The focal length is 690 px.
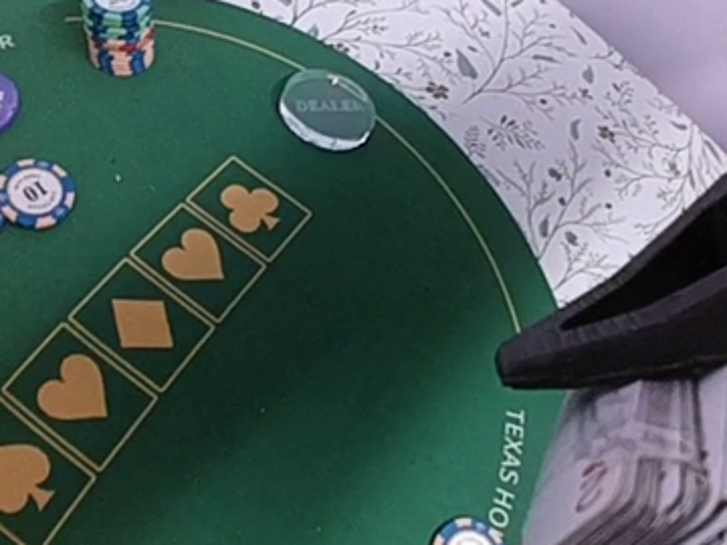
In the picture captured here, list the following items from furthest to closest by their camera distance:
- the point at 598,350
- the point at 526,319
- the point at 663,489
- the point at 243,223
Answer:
the point at 526,319 → the point at 243,223 → the point at 598,350 → the point at 663,489

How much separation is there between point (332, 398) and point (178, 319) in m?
0.080

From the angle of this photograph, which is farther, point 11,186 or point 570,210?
point 570,210

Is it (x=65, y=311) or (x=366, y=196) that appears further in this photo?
(x=366, y=196)

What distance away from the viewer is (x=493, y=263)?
0.407 m

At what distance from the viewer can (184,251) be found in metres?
0.331

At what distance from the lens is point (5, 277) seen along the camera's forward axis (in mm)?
287

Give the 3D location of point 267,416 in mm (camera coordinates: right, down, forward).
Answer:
(-44, 64, 303)

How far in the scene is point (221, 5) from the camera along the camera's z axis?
17.30 inches

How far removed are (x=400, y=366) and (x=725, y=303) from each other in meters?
0.244

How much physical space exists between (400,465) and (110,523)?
0.136m

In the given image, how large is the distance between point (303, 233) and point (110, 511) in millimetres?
176

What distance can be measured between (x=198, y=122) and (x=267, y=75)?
2.56 inches

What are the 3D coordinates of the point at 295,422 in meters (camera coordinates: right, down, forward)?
(-0.031, 0.068, 0.307)

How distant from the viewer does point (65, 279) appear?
0.979ft

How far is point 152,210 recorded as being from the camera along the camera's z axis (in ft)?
1.101

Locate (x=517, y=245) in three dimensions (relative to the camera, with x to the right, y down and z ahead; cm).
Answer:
(9.7, -1.7, 42.5)

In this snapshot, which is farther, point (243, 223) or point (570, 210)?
point (570, 210)

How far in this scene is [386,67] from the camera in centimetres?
47.1

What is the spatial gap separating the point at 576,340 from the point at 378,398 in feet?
0.691

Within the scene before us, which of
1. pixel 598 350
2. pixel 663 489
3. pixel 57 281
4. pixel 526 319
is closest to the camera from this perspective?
pixel 663 489

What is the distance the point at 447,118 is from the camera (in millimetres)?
465

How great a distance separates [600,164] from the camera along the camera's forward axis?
20.22 inches
